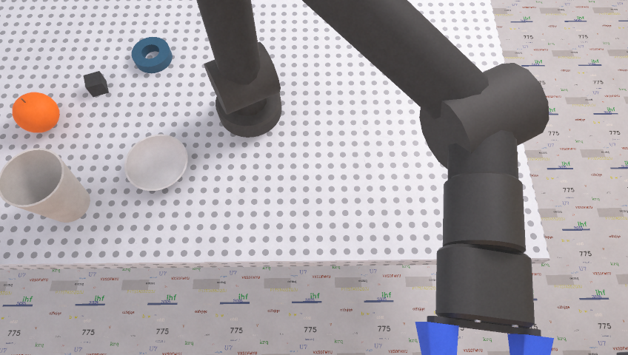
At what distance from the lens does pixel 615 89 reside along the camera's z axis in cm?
165.7

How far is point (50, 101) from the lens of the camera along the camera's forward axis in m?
0.73

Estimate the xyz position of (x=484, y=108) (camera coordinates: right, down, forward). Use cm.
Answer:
(15.6, -6.3, 40.5)

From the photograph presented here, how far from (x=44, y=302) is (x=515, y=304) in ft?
4.64

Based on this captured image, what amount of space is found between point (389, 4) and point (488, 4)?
585mm

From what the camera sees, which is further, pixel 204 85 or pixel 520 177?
pixel 204 85

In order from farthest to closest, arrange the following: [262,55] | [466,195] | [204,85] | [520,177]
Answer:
[204,85], [520,177], [262,55], [466,195]

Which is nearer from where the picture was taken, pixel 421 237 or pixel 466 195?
pixel 466 195

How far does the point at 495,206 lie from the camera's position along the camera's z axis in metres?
0.38

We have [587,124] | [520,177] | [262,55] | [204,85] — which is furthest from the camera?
[587,124]

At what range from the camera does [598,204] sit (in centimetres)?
147.1

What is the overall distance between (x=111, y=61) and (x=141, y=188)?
0.919 feet

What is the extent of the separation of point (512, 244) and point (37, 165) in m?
0.64

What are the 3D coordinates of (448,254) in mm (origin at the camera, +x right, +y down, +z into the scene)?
(117, 66, 384)

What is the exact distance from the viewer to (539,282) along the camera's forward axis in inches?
53.80

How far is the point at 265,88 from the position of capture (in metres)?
0.67

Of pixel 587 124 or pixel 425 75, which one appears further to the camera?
pixel 587 124

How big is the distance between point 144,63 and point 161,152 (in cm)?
17.7

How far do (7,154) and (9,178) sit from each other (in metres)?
0.15

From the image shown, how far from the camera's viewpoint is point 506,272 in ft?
1.23

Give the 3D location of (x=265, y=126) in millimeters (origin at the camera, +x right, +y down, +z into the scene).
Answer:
(-80, -85, 729)

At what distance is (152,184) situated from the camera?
0.71 meters

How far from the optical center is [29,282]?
1.37 m
